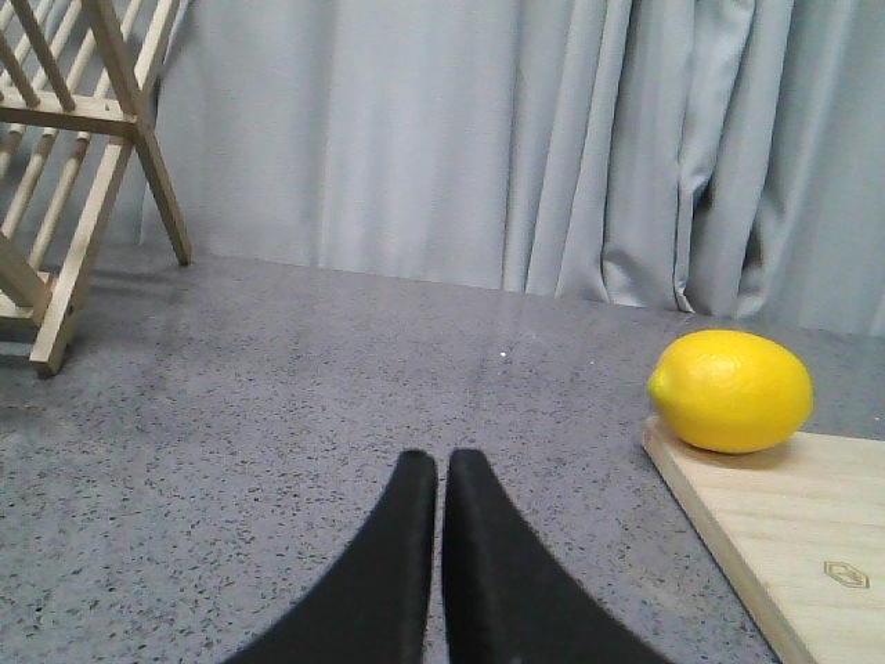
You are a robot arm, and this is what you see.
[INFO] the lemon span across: 8.3 centimetres
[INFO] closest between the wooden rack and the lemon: the lemon
